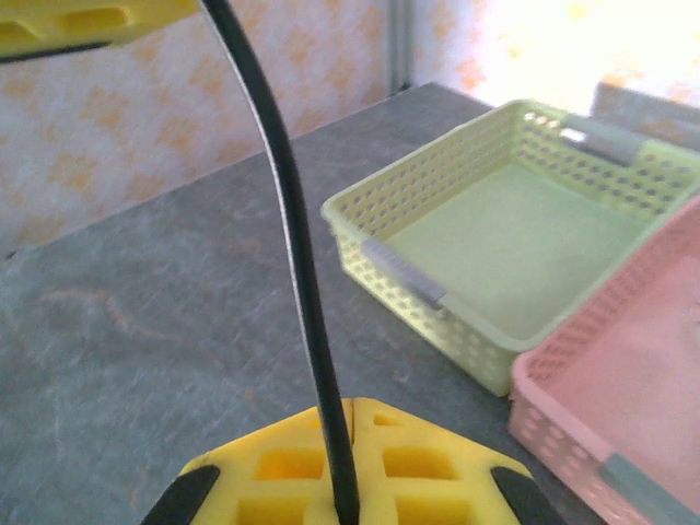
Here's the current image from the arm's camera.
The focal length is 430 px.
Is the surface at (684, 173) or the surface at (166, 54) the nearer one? the surface at (684, 173)
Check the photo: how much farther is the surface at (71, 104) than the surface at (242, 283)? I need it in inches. about 3.1 inches
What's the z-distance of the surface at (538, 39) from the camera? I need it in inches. about 21.7 inches
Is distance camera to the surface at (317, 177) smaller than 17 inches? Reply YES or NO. NO
